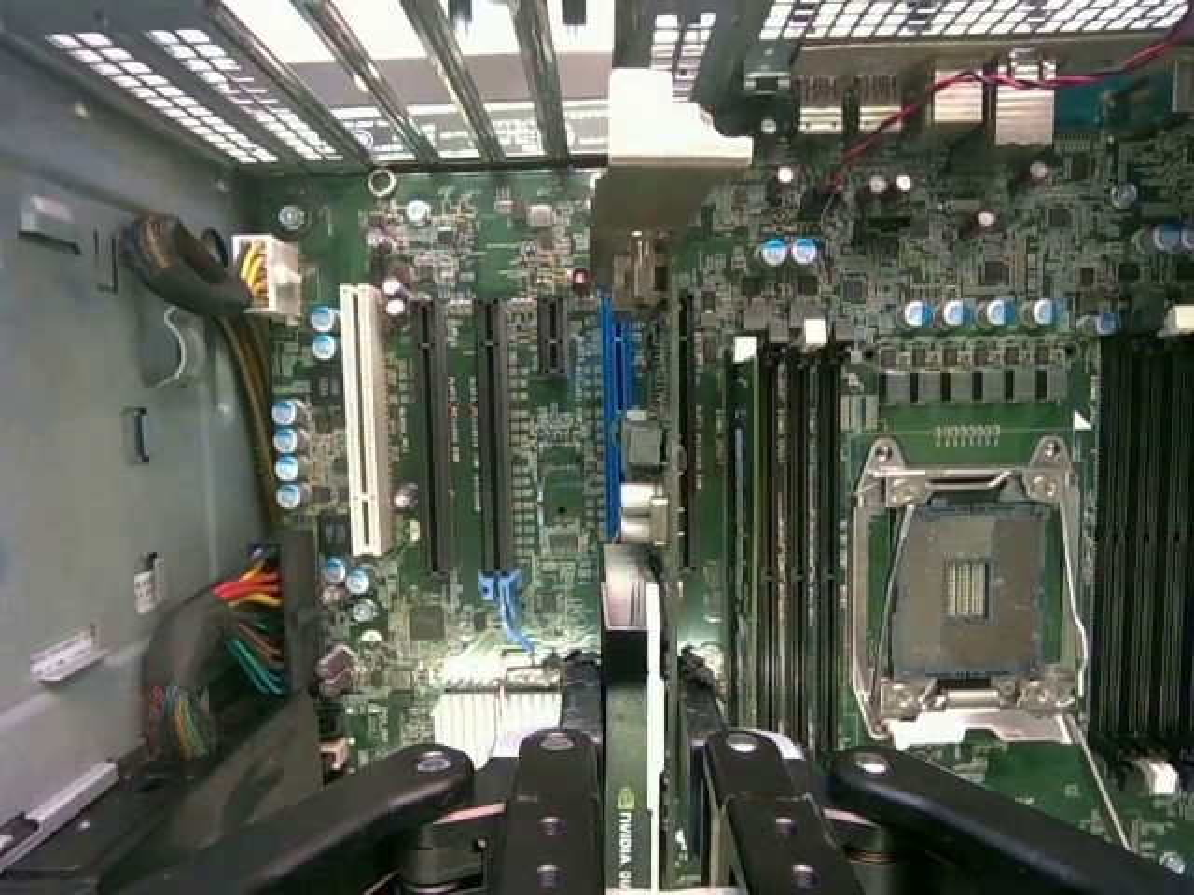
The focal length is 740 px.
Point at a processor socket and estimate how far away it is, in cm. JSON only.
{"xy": [969, 590], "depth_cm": 24.6}
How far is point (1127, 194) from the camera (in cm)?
23.4
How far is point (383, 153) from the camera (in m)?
0.227
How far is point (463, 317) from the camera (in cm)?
24.2
